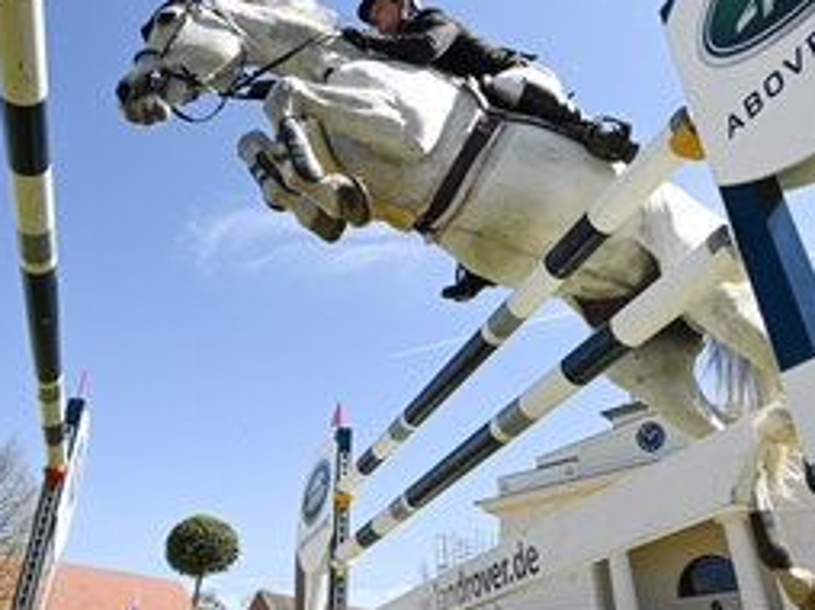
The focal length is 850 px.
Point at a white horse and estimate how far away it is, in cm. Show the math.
Location: (450, 181)
Opposite edges: (162, 8), (778, 380)
Size in pixels = √((778 - 162)² + (380 - 8)²) = 720 px
Actual size ≈ 203.3 cm
Depth = focal length × actual size / size in pixels = 850 × 203.3 / 720 = 240.0 cm
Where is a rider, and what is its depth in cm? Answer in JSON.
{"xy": [489, 72], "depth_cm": 272.8}
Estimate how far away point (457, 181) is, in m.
2.342
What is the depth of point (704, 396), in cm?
251.6
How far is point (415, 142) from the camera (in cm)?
232.8
